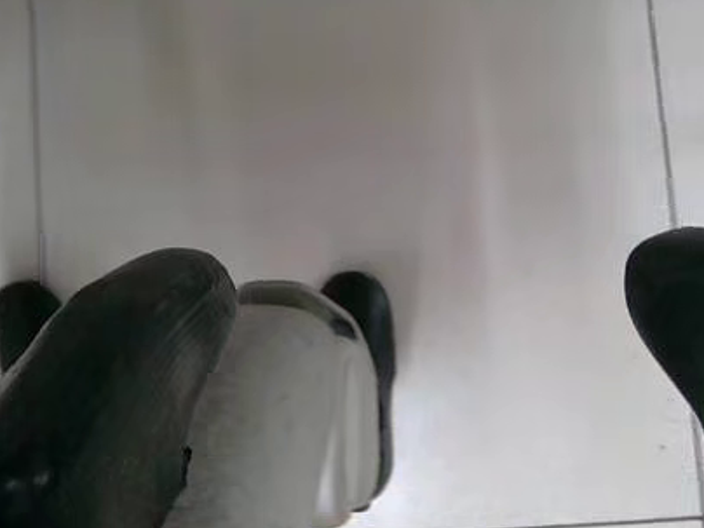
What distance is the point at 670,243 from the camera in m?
0.095

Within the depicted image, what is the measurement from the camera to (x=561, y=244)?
612 mm

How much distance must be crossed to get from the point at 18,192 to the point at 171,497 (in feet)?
2.071

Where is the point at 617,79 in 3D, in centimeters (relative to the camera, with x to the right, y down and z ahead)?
(23.5, -16.4, 60.3)

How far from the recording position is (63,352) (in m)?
0.070

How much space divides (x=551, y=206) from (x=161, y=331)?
0.570 m

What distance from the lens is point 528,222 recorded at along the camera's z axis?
2.012 ft

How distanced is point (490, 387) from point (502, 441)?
1.88 inches

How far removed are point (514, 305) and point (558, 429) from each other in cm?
11.3

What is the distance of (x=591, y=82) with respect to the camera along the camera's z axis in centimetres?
60.4

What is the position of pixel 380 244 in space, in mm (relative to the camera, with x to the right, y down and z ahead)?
(25, -18, 623)

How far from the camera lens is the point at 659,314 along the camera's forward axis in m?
0.094

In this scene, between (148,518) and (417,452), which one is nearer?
(148,518)

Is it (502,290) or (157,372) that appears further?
(502,290)

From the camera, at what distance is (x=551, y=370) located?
0.618 metres

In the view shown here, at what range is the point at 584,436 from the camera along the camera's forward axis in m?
0.618

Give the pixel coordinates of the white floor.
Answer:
(338, 49)
